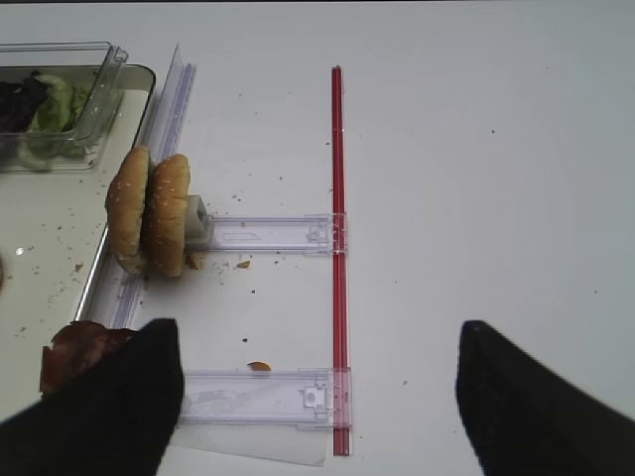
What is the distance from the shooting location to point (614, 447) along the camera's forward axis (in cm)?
6.8

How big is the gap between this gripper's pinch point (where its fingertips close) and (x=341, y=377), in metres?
0.23

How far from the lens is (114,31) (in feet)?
1.94

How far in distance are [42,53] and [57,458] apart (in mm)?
552

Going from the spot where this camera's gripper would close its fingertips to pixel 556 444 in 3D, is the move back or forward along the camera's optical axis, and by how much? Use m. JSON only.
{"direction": "back", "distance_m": 0.045}

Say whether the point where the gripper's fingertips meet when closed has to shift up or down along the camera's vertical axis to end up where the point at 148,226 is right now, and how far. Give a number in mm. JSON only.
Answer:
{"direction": "up", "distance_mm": 30}

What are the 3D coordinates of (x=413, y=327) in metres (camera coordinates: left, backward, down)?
(-0.069, -0.360, 0.078)

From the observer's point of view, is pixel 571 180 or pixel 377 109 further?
pixel 377 109

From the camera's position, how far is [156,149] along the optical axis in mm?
473

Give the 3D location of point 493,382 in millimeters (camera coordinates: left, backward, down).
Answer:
(-35, -97, 32)

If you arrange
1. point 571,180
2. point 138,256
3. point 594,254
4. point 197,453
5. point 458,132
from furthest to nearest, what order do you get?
point 458,132 > point 571,180 > point 594,254 > point 138,256 > point 197,453

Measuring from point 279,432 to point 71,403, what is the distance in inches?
10.31

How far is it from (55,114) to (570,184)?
19.17 inches

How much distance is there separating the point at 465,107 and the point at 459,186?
110 mm

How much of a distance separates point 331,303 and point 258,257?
0.07 meters

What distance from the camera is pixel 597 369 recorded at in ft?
1.12

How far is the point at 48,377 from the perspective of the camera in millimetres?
274

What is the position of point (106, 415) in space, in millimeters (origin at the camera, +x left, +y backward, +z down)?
(36, -82, 32)

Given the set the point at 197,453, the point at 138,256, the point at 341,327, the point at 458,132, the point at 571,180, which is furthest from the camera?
the point at 458,132

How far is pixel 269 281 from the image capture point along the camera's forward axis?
385 millimetres

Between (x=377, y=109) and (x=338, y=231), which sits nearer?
(x=338, y=231)

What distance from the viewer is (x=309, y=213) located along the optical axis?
42.5 cm

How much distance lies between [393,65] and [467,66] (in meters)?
0.08

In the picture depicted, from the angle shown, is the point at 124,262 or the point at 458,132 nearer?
the point at 124,262

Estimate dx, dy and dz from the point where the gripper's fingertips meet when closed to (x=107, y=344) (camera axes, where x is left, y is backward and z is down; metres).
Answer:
(0.128, -0.174, 0.040)

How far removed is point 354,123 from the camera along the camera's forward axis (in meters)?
0.49

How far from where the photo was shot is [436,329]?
359 millimetres
